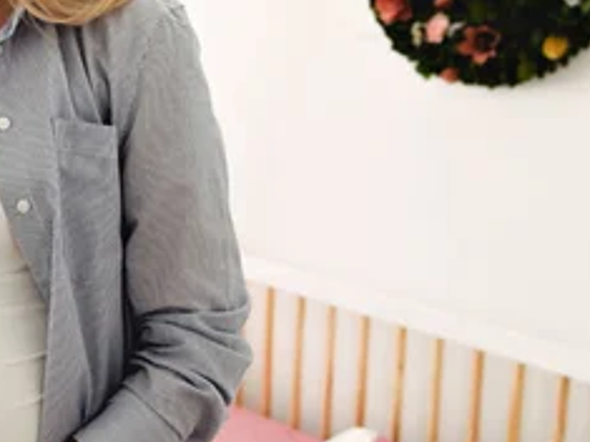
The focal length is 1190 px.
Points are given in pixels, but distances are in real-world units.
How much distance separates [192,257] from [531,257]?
1.10 meters

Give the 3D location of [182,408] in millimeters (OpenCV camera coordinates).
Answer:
(-93, 153, 978)

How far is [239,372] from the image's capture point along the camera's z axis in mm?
1006

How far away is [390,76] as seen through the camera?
2.06 m

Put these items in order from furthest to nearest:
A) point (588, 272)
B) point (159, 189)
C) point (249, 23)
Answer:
point (249, 23) → point (588, 272) → point (159, 189)

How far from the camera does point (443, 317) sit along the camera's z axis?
2.00 m

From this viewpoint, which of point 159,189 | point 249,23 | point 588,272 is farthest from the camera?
point 249,23

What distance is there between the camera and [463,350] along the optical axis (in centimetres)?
207

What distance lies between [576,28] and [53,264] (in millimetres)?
1073

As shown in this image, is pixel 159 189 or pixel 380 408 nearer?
pixel 159 189

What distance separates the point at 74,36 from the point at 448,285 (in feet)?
3.94

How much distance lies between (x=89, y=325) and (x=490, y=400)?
1.19 m

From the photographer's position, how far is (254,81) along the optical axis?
2.25 metres

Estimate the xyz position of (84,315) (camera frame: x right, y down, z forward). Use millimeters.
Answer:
(-176, 79, 986)

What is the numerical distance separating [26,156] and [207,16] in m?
1.43

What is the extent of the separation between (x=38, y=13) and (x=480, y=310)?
4.08 feet

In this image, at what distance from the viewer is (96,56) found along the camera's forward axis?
3.17 ft

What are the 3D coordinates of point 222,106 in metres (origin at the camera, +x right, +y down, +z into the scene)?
(-0.14, -0.22, 2.32)

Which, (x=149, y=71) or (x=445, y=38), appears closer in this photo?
(x=149, y=71)

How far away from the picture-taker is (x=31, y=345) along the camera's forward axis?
38.3 inches

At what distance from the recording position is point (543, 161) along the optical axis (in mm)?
1914

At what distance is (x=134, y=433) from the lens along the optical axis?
960 mm

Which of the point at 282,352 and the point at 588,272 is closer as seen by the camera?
the point at 588,272
